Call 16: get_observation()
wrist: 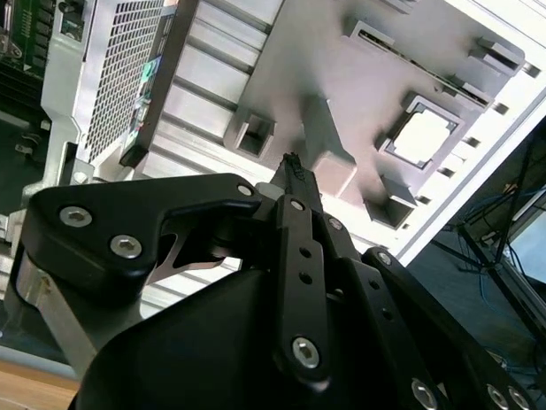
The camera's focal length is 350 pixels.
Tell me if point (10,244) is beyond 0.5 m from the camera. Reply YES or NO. NO
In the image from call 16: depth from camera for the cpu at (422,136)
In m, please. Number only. 0.341
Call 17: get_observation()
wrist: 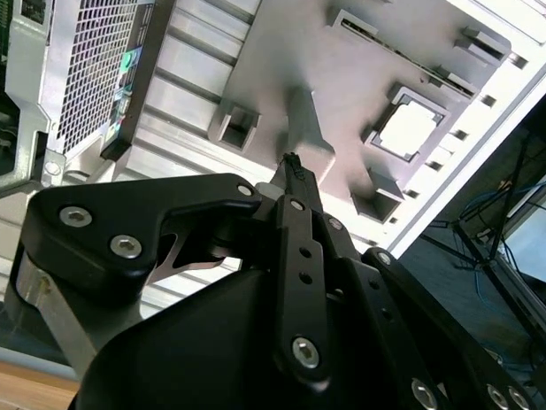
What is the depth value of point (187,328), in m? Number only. 0.067
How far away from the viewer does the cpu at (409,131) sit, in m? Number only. 0.338
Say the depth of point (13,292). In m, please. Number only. 0.083
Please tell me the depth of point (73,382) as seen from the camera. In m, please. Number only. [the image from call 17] 0.848
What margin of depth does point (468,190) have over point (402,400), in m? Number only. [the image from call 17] 1.259
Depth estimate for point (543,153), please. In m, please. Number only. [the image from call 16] 1.225
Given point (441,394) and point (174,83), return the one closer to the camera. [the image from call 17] point (441,394)
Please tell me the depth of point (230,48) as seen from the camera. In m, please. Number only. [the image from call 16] 0.322
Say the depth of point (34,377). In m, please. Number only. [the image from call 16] 0.824
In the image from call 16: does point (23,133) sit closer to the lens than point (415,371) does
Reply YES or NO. NO
